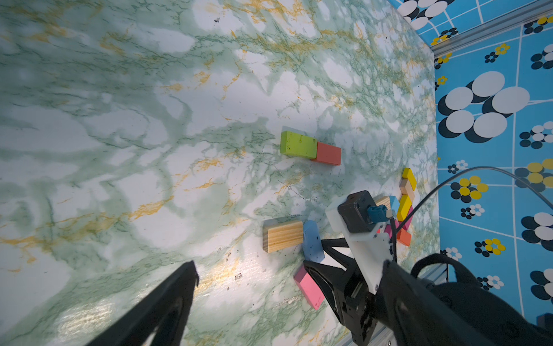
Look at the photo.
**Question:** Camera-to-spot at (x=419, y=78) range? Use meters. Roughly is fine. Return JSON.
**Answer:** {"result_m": 0.58}

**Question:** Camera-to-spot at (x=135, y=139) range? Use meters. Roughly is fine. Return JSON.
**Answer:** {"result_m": 0.19}

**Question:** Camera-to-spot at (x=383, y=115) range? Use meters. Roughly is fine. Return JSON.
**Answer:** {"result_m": 0.45}

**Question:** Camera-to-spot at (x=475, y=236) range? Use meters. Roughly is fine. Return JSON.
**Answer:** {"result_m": 0.64}

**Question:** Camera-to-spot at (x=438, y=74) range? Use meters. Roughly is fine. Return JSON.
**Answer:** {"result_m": 0.70}

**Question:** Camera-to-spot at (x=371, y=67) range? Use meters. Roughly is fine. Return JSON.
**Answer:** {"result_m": 0.42}

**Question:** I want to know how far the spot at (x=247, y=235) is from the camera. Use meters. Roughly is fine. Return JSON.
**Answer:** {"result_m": 0.26}

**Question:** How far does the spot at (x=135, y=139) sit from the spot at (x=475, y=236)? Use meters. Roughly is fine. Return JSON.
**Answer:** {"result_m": 0.96}

